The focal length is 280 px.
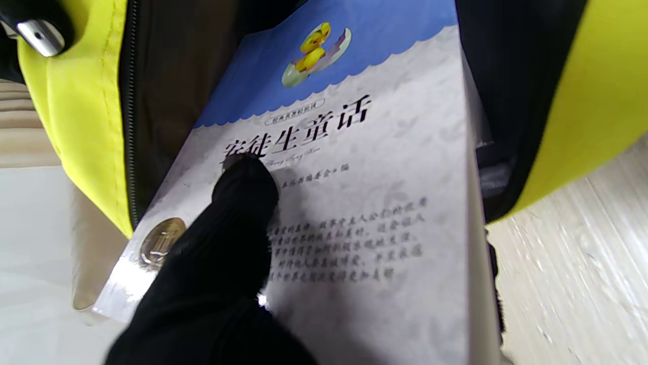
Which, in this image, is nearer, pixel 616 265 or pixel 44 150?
pixel 616 265

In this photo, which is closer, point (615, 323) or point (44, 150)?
point (615, 323)

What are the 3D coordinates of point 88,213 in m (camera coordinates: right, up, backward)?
(-0.386, -0.044, -0.477)

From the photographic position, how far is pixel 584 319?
0.16 m

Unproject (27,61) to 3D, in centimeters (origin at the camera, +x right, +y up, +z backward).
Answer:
(-15.3, 6.8, -14.6)

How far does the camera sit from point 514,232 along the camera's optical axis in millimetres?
188

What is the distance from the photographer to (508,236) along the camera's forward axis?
0.19m

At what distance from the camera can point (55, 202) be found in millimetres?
476

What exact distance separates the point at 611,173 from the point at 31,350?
2.161 feet

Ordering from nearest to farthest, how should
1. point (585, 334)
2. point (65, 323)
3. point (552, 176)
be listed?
point (552, 176)
point (585, 334)
point (65, 323)

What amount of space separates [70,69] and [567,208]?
0.29 metres

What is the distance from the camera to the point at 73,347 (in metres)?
0.41

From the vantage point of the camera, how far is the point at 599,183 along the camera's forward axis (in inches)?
5.66

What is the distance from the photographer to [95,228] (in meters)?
0.47

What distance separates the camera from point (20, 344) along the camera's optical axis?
15.34 inches

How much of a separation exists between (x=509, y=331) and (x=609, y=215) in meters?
0.11

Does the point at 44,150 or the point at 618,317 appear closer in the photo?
the point at 618,317

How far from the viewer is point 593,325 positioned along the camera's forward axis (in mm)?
156

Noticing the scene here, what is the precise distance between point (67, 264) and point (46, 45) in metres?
0.45

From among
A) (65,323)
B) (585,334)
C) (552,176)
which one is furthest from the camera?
(65,323)

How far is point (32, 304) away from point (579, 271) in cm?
65.1

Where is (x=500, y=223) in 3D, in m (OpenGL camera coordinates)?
(0.136, -0.025, -0.195)

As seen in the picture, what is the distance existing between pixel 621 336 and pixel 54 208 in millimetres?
693
